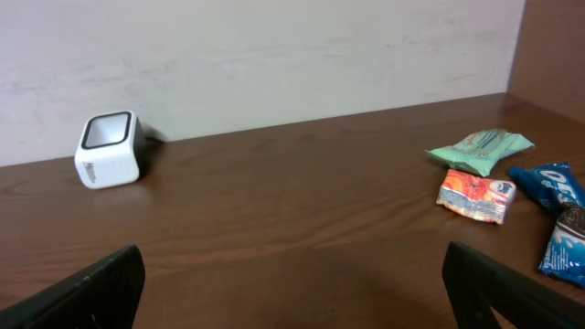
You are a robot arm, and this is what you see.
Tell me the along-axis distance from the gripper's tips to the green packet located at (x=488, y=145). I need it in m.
Roughly 0.309 meters
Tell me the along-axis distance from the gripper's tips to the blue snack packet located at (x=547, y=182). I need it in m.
Roughly 0.228 meters
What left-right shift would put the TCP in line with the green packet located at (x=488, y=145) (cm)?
Right: 27.1 centimeters
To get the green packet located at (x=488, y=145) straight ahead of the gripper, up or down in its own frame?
Down
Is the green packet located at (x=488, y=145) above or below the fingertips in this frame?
Above
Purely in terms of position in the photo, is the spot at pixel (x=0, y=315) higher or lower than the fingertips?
Lower
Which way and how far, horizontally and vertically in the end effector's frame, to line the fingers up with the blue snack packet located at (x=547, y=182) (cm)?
Right: 29.3 centimeters, then down: 8.8 centimeters
